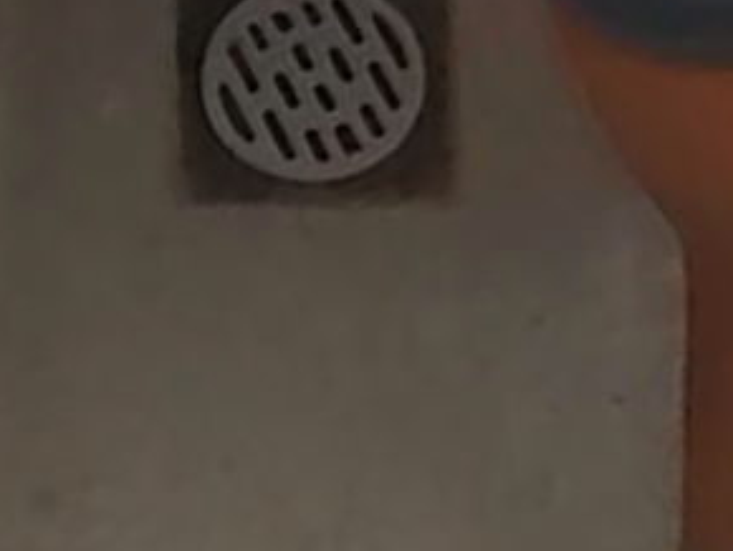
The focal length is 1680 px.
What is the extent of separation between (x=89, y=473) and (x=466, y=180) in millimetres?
162

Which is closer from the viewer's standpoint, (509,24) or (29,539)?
(29,539)

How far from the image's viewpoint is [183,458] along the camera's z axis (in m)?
0.55

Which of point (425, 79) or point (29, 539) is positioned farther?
point (425, 79)

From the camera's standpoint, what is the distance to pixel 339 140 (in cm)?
58.8

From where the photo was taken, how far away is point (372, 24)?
1.958 ft

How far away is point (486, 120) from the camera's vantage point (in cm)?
58.5

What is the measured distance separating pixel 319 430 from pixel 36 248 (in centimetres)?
11.6

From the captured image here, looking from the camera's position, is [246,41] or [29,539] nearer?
[29,539]

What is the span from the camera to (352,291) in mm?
567

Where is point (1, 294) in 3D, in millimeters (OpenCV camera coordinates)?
(-124, 6, 565)

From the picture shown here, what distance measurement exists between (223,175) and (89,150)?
4.8 centimetres

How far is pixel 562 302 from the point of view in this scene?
1.843 ft

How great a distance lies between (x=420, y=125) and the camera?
59.0 cm

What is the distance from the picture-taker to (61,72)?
23.22 inches

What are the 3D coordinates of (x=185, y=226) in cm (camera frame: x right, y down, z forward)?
(-6.2, -1.7, 57.1)

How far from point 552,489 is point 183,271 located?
0.468 feet

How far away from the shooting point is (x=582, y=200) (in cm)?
56.9

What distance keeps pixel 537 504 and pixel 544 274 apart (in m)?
0.08

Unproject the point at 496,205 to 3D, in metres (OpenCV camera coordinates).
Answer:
(0.044, -0.024, 0.575)

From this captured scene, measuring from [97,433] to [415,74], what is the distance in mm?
168
